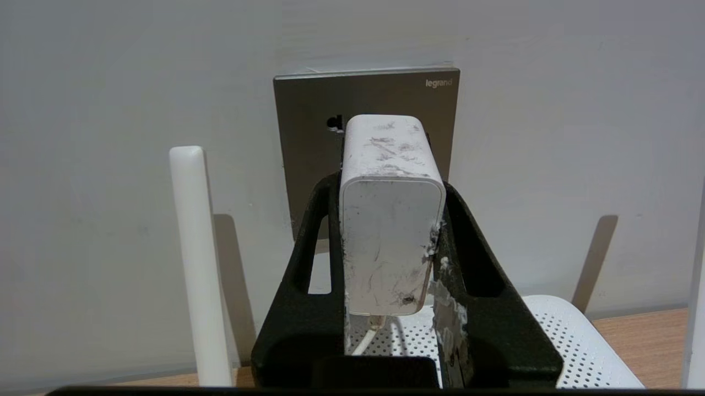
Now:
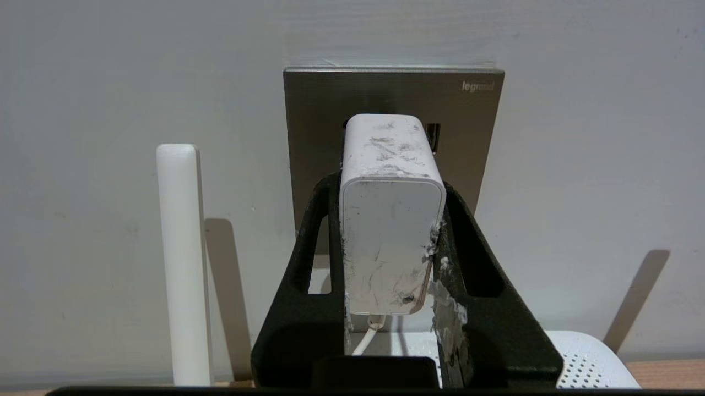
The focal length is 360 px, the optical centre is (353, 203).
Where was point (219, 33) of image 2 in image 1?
[215, 51]
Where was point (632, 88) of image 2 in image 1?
[569, 78]
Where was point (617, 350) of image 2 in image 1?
[584, 310]
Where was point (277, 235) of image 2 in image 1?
[275, 226]
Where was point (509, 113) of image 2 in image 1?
[468, 104]
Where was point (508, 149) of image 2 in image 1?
[470, 136]
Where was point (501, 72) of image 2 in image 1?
[457, 70]
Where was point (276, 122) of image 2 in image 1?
[268, 125]
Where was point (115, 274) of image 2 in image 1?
[128, 274]
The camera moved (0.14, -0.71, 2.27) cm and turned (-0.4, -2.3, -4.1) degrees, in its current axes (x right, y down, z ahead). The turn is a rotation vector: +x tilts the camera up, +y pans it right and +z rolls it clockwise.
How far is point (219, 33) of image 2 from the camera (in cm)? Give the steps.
In image 1: (215, 51)
Lens distortion: small
With the camera's turn undone = (215, 51) rotated by (0.4, 2.3, 4.1) degrees = (242, 41)
Disparity in x = 242 - 219 = 23 px
Pixels from centre = 242 - 353 = -111 px
Depth = (focal length * move right - pixels from centre * move ahead) / disparity = (360 * 0.14 - (-111) * 2.27) / 23 = (50.4 - (-251.97)) / 23 = 302.37 / 23 = 13.1 cm
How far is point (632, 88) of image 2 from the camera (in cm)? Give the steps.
In image 1: (569, 78)
Lens distortion: small
With the camera's turn undone = (569, 78) rotated by (0.4, 2.3, 4.1) degrees = (599, 89)
Disparity in x = 599 - 632 = -33 px
Pixels from centre = 599 - 353 = 246 px
Depth = (focal length * move right - pixels from centre * move ahead) / disparity = (360 * 0.14 - 246 * 2.27) / (-33) = (50.4 - 558.42) / (-33) = -508.02 / (-33) = 15.4 cm
